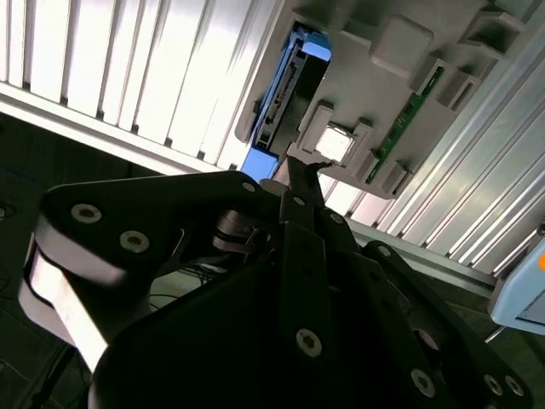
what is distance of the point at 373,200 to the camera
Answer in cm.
42.3 cm.
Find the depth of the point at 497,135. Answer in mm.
374 mm.
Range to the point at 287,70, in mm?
202 mm.
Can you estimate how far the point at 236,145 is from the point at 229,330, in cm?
33.8 cm.
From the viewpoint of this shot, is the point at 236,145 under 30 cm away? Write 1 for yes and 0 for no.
0
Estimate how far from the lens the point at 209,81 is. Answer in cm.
35.4 cm.
